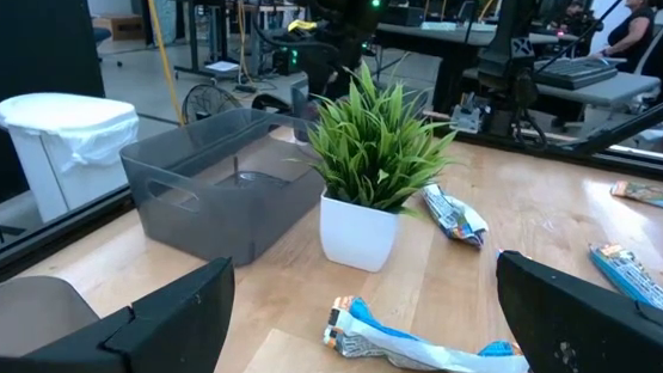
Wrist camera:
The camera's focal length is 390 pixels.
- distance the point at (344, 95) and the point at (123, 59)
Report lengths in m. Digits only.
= 5.600
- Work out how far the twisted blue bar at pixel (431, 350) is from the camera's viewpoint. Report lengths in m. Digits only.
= 0.234
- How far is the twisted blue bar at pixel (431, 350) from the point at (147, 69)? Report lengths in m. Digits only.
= 5.327
